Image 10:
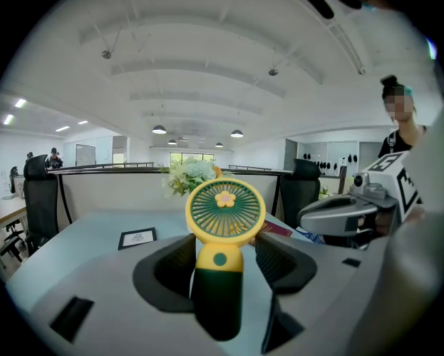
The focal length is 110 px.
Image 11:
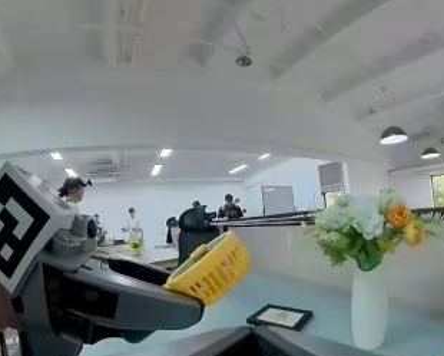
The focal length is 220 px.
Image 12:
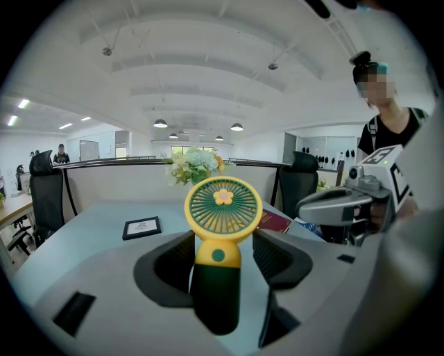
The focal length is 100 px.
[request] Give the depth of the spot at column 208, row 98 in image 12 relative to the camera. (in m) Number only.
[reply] 3.43
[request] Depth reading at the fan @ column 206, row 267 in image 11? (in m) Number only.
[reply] 0.16
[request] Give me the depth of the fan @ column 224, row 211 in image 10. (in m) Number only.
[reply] 0.11
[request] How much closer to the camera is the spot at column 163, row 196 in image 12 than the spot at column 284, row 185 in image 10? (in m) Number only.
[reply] 0.15
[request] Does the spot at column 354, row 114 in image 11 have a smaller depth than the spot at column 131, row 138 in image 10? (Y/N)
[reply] N
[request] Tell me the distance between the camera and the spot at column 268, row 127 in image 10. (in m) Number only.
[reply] 4.05
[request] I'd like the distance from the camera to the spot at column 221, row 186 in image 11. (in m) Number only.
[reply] 5.04
